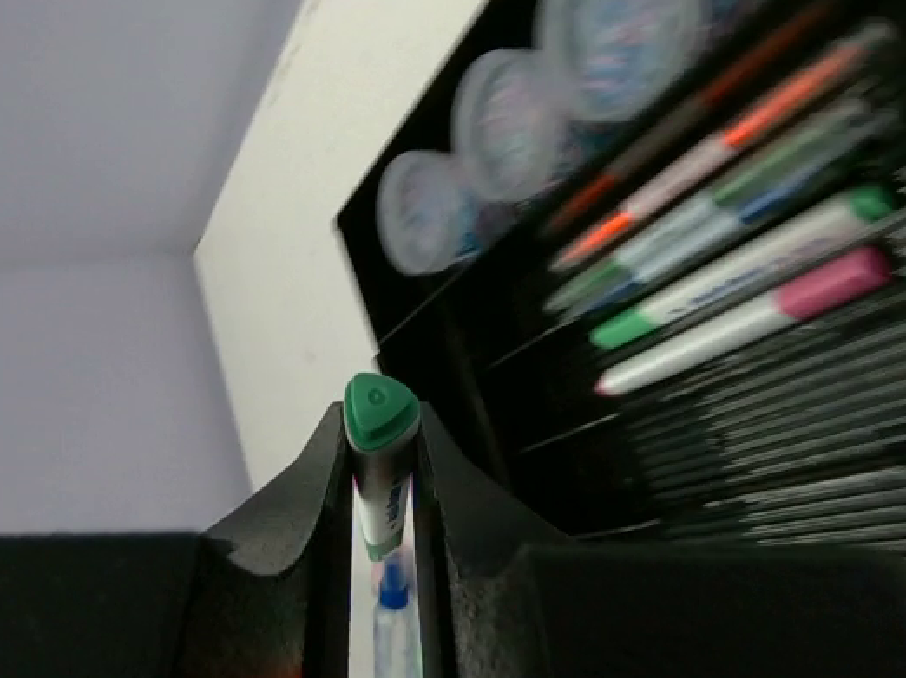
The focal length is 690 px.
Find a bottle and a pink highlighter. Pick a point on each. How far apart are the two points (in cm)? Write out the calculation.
Bottle: pixel (396, 630), depth ~ 50.6 cm
Pink highlighter: pixel (854, 274), depth ~ 20.1 cm
Offset across the image ~ 27.8 cm
Depth offset = 50.6 - 20.1 = 30.5 cm
Straight-line distance = sqrt(offset across the image**2 + depth offset**2) = sqrt(27.8**2 + 30.5**2) = 41.3 cm
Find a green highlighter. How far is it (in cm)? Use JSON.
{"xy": [380, 404], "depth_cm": 12.7}
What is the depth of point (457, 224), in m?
0.316
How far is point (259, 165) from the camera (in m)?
0.667
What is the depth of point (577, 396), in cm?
32.2
